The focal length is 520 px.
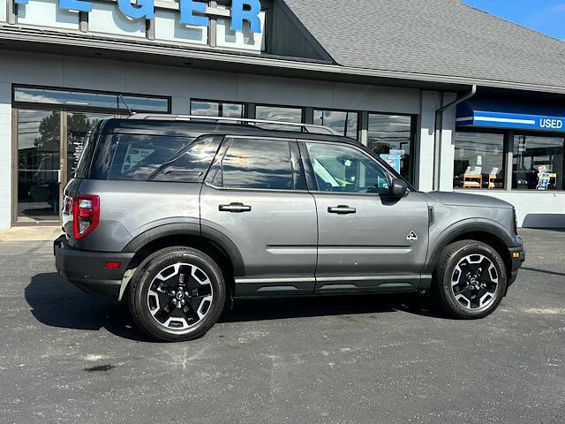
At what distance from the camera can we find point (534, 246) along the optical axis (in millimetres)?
11211

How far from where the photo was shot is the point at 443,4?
19312mm

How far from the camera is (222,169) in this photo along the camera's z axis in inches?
187

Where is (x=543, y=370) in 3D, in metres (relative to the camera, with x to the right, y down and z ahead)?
(2.02, 1.23, 4.06)

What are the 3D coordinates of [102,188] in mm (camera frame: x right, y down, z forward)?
(-1479, -193, 4309)

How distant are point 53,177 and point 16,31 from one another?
3.33 m

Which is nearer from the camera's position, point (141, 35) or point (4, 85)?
point (4, 85)

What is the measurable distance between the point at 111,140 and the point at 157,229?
871 mm

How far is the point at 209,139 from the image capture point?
188 inches

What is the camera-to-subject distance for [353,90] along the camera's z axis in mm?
13633

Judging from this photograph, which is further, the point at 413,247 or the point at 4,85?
the point at 4,85

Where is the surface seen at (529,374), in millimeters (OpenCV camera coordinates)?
(1877, 1233, 3982)

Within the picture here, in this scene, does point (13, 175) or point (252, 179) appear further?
point (13, 175)

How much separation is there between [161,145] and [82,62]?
8.22m

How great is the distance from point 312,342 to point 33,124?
972 cm

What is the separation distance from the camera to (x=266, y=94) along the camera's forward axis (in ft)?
42.7

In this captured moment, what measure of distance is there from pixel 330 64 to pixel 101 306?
8.39 m

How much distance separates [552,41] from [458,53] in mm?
6231

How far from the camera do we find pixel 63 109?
39.0 ft

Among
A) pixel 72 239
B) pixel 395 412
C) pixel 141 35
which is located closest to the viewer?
pixel 395 412

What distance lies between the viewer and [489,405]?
3443 mm

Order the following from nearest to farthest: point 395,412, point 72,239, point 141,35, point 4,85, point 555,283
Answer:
point 395,412 < point 72,239 < point 555,283 < point 4,85 < point 141,35

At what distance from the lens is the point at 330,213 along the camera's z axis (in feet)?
16.0
